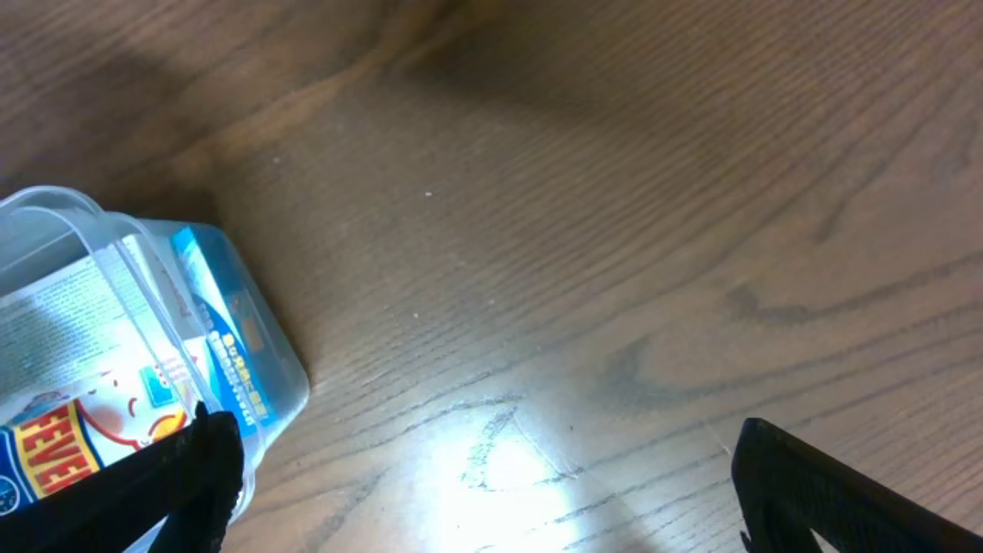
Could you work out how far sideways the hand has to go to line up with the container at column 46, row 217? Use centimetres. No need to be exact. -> left: 15
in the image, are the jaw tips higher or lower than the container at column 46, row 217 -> lower
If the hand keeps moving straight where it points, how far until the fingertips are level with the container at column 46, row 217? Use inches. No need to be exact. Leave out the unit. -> 4
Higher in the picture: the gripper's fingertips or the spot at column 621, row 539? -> the gripper's fingertips
